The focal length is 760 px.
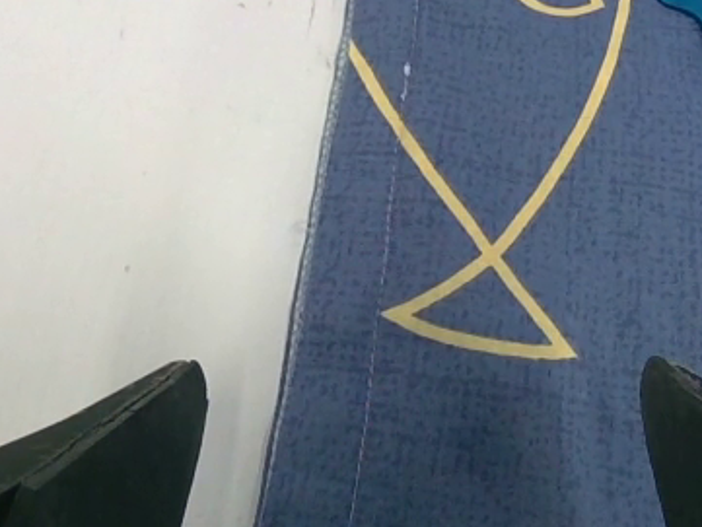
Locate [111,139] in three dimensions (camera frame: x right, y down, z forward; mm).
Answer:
(-69, -36, 228)

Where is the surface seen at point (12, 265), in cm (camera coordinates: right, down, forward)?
(-9.1, 0.1, 21.2)

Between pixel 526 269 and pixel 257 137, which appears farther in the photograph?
pixel 257 137

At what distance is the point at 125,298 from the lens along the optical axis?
0.205m

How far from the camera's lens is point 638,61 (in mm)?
221

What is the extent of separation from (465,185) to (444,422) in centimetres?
6.6

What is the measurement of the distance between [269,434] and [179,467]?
0.049m

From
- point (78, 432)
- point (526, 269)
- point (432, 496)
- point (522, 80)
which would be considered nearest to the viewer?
point (78, 432)

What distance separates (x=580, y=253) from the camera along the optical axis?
19.6 centimetres

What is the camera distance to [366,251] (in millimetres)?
200

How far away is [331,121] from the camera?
0.223m

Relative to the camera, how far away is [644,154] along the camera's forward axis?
207 mm

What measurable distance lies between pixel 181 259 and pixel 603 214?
11.4cm

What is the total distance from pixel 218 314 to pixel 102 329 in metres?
0.030

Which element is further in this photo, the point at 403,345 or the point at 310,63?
the point at 310,63

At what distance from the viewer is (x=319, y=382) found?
0.612 feet

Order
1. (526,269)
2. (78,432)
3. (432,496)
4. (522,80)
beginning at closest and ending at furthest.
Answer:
(78,432), (432,496), (526,269), (522,80)

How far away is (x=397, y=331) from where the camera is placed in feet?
0.621

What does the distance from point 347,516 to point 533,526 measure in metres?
0.042

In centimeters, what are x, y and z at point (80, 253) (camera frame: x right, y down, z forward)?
(-7.3, -0.2, 21.2)

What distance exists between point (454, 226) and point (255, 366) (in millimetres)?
63

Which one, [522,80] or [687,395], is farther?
[522,80]

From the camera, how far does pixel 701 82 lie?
8.53 inches
